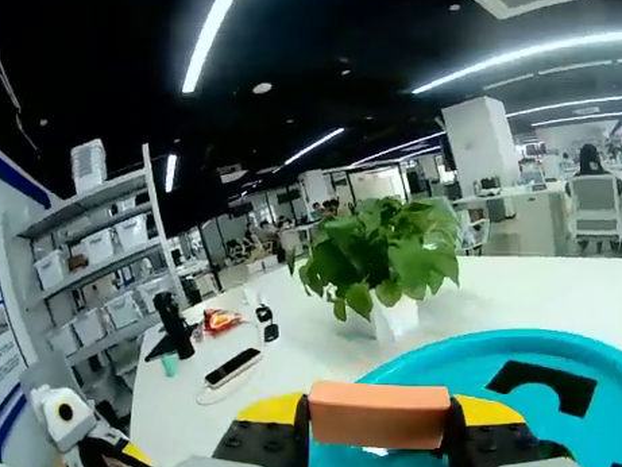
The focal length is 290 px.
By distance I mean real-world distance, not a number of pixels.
Euclidean the spot at column 158, row 238–the spot at column 234, row 77: 193.2 centimetres
larger camera distance the spot at column 317, row 289 or the spot at column 234, row 77: the spot at column 234, row 77
the spot at column 158, row 238 camera distance: 196.3 centimetres
the spot at column 271, row 416 distance from lens: 7.9 centimetres
farther from viewpoint the spot at column 543, row 240 vs the spot at column 402, row 301: the spot at column 543, row 240
